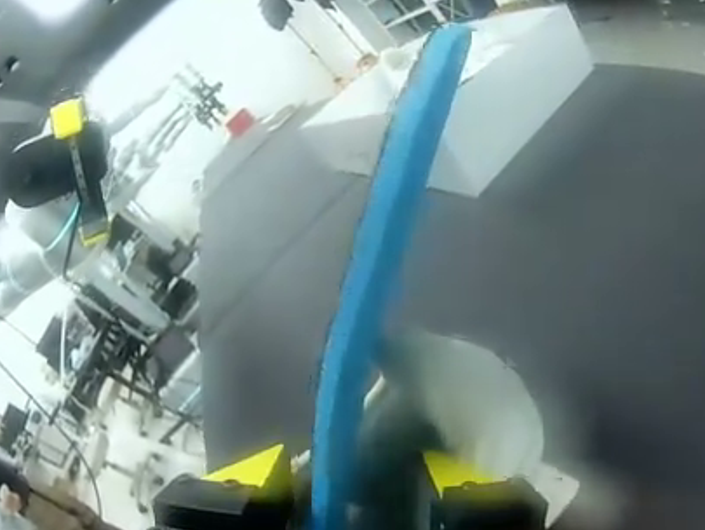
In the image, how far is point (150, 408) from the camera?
2439mm

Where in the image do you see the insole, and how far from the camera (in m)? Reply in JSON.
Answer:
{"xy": [392, 204], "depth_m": 0.075}

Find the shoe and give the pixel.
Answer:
[488, 396]

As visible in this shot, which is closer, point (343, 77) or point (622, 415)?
point (622, 415)

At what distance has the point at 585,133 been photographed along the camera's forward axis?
0.970ft

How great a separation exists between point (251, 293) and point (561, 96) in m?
0.50

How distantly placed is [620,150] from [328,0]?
493.2 cm

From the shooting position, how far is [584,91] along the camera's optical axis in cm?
34.0

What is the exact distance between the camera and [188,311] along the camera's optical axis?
2.24m

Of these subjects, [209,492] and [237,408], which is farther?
[237,408]

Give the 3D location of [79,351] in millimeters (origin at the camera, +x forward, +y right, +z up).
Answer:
(1527, -1464, -403)

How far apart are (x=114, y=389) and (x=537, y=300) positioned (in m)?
2.80

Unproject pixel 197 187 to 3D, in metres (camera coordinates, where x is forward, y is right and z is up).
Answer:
(3.999, -1.803, 0.950)

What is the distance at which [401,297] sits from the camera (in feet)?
1.04

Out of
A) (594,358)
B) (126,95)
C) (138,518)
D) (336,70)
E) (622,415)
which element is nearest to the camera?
(622,415)

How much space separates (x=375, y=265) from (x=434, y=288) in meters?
0.23

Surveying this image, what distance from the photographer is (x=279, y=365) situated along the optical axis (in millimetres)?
368

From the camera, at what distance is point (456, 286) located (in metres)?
0.28

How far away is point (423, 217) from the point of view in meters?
0.38
